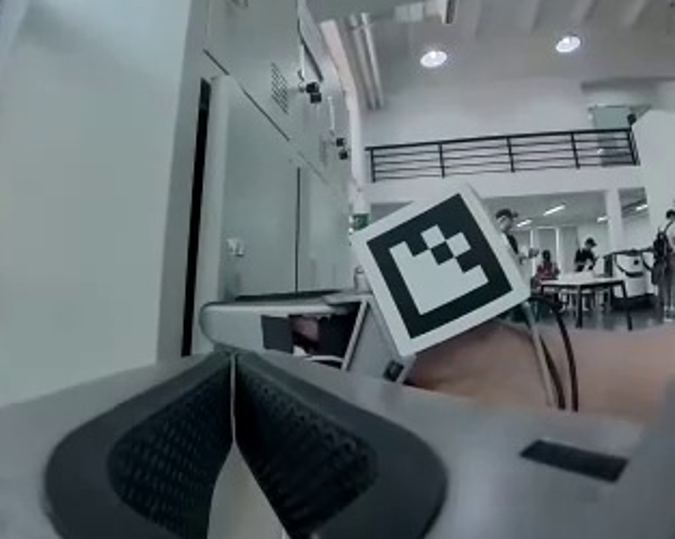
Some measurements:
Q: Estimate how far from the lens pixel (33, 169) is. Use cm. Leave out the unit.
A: 23.8
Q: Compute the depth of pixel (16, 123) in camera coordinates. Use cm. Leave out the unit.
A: 25.2
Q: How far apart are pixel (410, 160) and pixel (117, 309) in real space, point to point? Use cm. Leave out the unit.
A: 703.4
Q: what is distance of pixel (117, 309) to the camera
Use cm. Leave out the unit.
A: 20.9
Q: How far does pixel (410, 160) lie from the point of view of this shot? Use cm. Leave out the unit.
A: 666.6
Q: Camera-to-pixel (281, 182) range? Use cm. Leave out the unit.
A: 42.3
